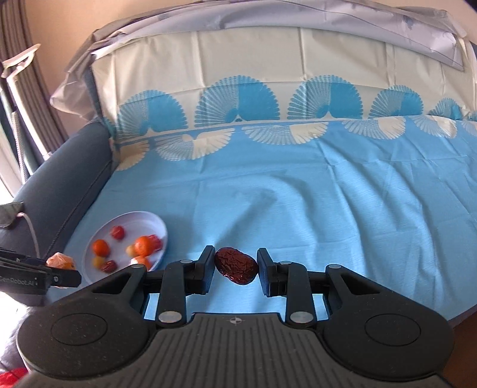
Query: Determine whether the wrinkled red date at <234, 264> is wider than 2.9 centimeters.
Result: no
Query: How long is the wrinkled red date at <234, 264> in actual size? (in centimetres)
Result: around 2.7 centimeters
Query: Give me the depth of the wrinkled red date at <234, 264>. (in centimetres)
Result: around 12.5 centimeters
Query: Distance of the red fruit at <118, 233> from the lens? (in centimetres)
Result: around 41.3 centimeters
